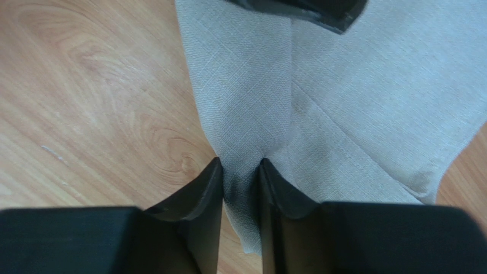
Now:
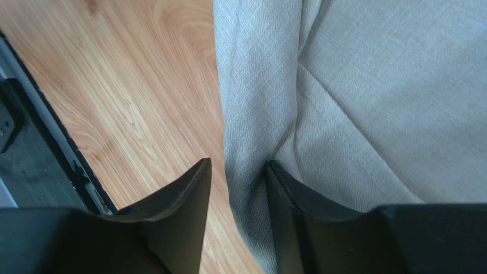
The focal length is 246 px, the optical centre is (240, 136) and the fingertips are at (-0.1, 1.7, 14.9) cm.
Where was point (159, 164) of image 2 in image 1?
[17, 199]
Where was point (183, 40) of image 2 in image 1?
[24, 30]
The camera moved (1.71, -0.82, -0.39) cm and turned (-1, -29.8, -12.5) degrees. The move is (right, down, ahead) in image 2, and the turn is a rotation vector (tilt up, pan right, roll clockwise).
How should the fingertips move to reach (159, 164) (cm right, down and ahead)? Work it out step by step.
Same point in image 1: (17, 199)
Lens distortion: small
Corrected for the turn = (17, 199) rotated by (1, 29.8, 12.5) degrees = (180, 154)
Disparity in x = 180 − 159 = 21 px
Pixels from centre = 180 − 240 = -60 px
Depth = (focal length × move right − pixels from centre × move ahead) / disparity = (246 × 1.71 − (-60) × (-0.39)) / 21 = (420.66 − 23.4) / 21 = 397.26 / 21 = 18.9 cm
Right of the camera = (x − centre x) × depth / focal length = (159 − 240) × 18.9 / 246 = -6.2 cm
Down from the camera = (y − centre y) × depth / focal length = (164 − 136) × 18.9 / 246 = 2.2 cm
From the fingertips = (right, down, depth) − fingertips = (-6.2, 2.2, 18.9) − (-0.1, 1.7, 14.9) = (-6.1, 0.5, 4.0) cm
Would the fingertips close on that exact spot? no
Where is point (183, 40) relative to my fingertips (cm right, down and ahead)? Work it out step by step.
Same point in image 1: (24, 30)
Lens distortion: small
Corrected for the turn = (24, 30) rotated by (1, 29.8, 12.5) degrees = (209, 26)
Disparity in x = 209 − 183 = 26 px
Pixels from centre = 209 − 240 = -31 px
Depth = (focal length × move right − pixels from centre × move ahead) / disparity = (246 × 1.71 − (-31) × (-0.39)) / 26 = (420.66 − 12.09) / 26 = 408.57 / 26 = 15.7 cm
Right of the camera = (x − centre x) × depth / focal length = (183 − 240) × 15.7 / 246 = -3.6 cm
Down from the camera = (y − centre y) × depth / focal length = (40 − 136) × 15.7 / 246 = -6.1 cm
From the fingertips = (right, down, depth) − fingertips = (-3.6, -6.1, 15.7) − (-0.1, 1.7, 14.9) = (-3.5, -7.8, 0.8) cm
Would the fingertips close on that exact spot? no
